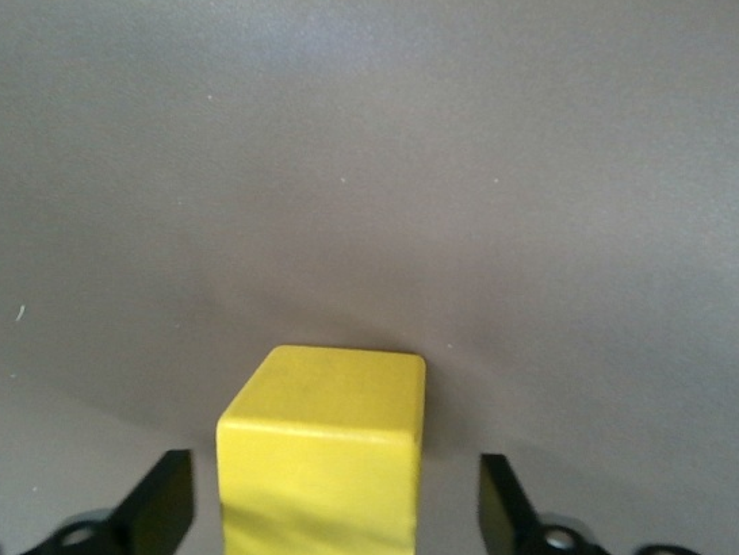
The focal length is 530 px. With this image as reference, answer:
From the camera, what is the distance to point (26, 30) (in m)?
0.152

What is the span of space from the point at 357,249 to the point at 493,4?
7.6 centimetres

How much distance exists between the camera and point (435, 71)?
142 millimetres

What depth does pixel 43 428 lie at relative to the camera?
0.613 feet

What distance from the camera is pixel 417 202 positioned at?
0.151 metres

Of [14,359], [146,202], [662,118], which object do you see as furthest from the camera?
[14,359]

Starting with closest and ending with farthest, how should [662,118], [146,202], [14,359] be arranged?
1. [662,118]
2. [146,202]
3. [14,359]

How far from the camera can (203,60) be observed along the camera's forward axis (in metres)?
0.149

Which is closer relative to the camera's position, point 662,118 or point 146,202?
point 662,118

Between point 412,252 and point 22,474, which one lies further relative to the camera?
point 22,474

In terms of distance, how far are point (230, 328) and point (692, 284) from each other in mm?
139

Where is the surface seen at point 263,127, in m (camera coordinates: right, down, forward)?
(-0.031, -0.043, 0.151)

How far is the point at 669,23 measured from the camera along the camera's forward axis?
0.435 ft

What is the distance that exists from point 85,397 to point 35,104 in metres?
0.097

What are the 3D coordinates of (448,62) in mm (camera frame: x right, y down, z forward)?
(21, -58, 141)

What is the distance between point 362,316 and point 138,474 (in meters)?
0.103

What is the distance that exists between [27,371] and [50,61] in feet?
0.339

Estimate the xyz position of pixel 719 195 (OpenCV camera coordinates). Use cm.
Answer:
(9.6, -2.2, 14.1)

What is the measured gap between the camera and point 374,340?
164 mm

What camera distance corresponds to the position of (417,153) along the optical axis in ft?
0.485

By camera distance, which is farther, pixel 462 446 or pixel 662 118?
pixel 462 446

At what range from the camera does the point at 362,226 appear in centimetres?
15.5

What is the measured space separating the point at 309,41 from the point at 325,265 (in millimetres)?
64
